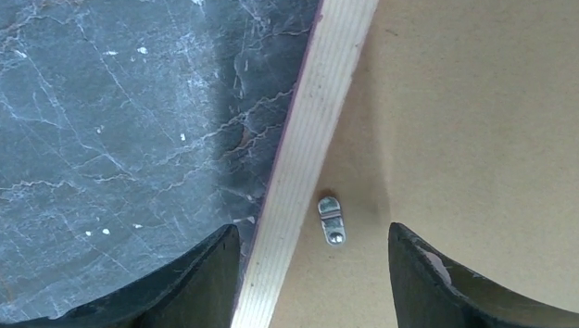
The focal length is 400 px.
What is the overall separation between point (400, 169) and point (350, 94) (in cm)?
3.7

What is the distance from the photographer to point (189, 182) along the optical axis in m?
0.161

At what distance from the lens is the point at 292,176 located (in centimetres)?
14.4

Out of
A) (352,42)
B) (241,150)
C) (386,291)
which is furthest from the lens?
(386,291)

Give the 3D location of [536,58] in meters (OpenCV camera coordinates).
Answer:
(0.088, -0.037, 0.137)

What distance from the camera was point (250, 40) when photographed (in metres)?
0.139

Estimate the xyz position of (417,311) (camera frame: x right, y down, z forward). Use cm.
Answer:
(3.3, 3.8, 10.0)

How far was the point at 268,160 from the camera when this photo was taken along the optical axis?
15.6 cm

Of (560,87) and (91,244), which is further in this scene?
(91,244)

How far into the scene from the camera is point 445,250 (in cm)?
17.2

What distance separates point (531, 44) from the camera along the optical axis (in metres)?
0.135

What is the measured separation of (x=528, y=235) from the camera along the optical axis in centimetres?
16.9

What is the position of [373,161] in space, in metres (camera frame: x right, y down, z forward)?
(0.033, -0.001, 0.155)

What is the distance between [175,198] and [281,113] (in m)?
0.056

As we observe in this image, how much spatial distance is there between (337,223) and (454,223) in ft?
0.168

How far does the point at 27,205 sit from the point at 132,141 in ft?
0.176

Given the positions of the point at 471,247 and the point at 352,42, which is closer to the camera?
the point at 352,42

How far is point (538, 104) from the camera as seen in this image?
14.4cm

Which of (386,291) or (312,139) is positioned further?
(386,291)

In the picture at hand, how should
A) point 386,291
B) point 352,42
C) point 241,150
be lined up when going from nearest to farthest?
point 352,42, point 241,150, point 386,291

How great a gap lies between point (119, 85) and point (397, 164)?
0.106 m

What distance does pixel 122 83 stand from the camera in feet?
0.479

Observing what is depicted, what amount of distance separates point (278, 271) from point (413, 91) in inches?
3.43
